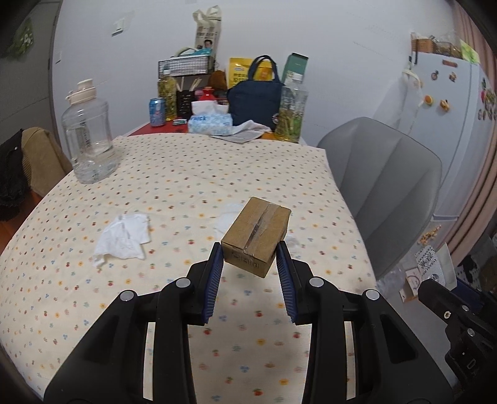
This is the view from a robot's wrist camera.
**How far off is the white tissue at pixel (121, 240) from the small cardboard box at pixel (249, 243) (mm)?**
192 mm

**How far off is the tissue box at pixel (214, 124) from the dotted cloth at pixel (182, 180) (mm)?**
274 mm

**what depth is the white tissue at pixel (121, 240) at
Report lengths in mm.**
205 mm

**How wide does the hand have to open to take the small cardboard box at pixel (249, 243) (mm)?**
31 mm

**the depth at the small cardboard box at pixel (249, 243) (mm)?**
112 mm

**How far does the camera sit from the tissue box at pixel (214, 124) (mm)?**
548 mm

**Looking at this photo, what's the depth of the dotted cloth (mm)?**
355 mm

